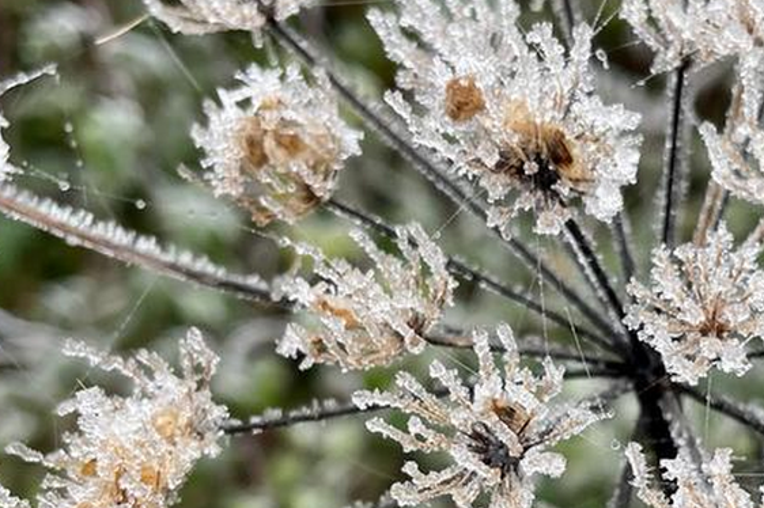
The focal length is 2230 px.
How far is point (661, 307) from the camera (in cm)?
14.1
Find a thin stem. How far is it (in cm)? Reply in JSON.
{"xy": [677, 78], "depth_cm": 15.0}
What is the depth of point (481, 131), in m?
0.140
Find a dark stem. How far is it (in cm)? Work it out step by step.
Location: (432, 171)
Opposite edges: (269, 22), (615, 334)
Size in pixels = √((615 - 269)² + (334 - 22)²) = 466 px
Actual size ≈ 3.2 cm
Distance from the camera = focal length · actual size / size in pixels = 2230 · 3.2 / 466 = 15.3 cm
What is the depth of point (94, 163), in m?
0.241
